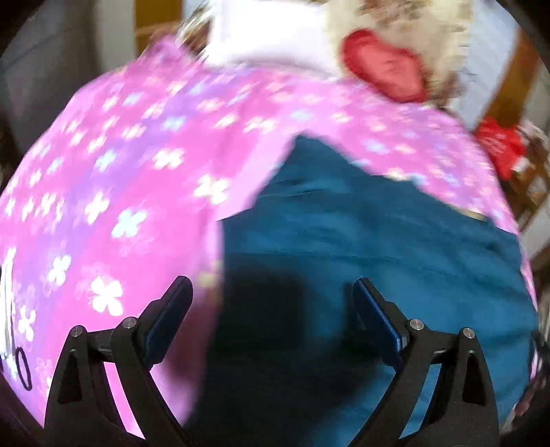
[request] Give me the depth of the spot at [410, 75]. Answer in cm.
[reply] 59.8 cm
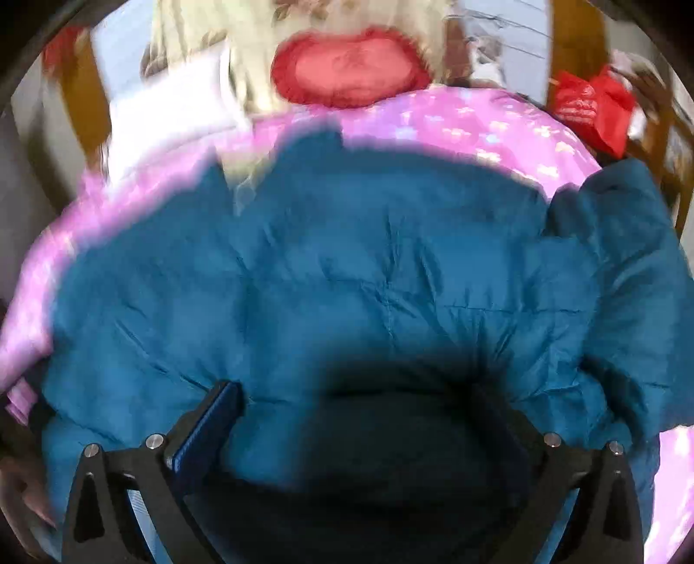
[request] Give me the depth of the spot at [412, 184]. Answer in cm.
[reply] 18.7 cm
